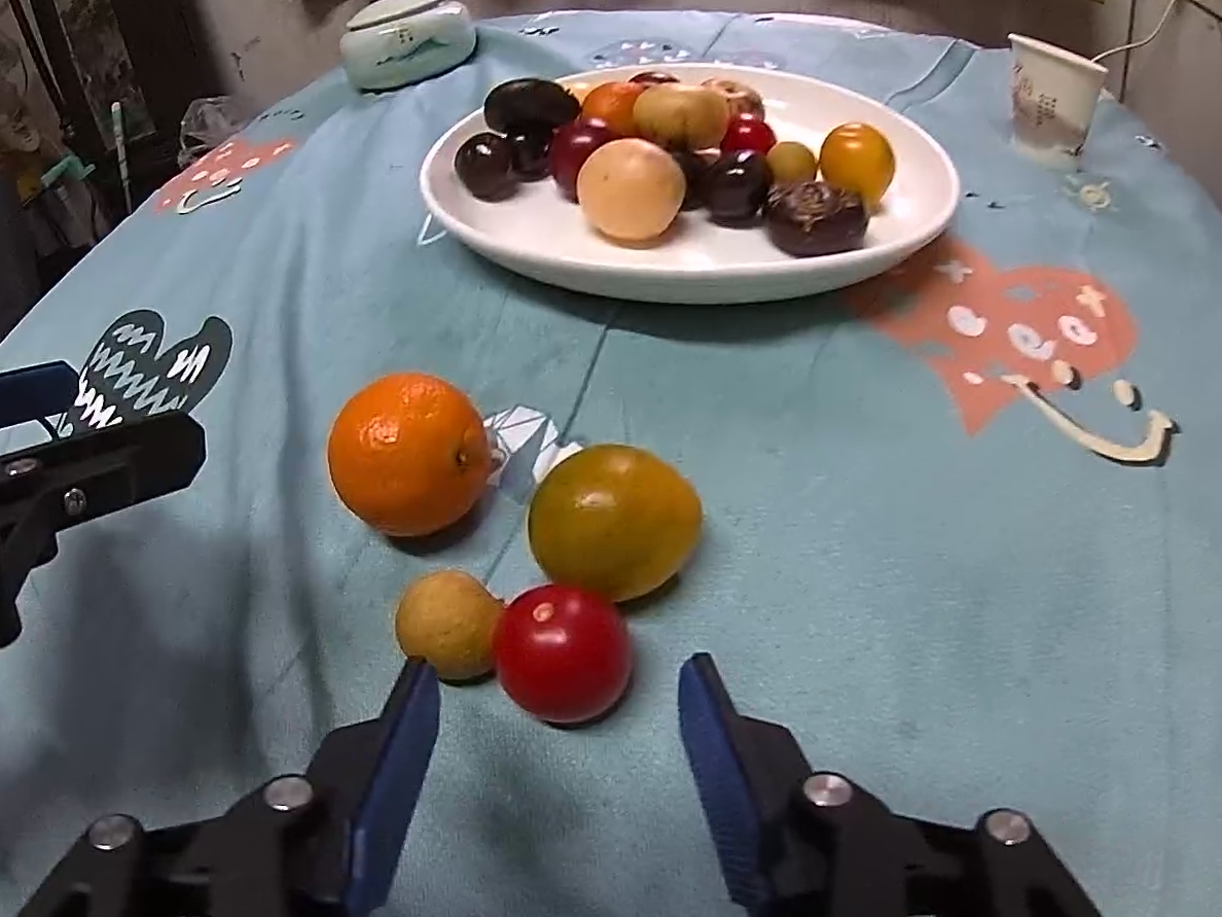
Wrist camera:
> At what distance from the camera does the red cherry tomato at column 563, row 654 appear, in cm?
About 13.1 cm.
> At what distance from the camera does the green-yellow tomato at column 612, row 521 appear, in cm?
About 14.3 cm.
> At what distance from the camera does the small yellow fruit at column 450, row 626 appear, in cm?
About 14.5 cm.
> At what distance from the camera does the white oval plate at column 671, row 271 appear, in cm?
About 18.9 cm.
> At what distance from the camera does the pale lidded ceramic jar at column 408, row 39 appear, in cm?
About 45.6 cm.
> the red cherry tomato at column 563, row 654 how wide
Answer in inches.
About 1.3 in.
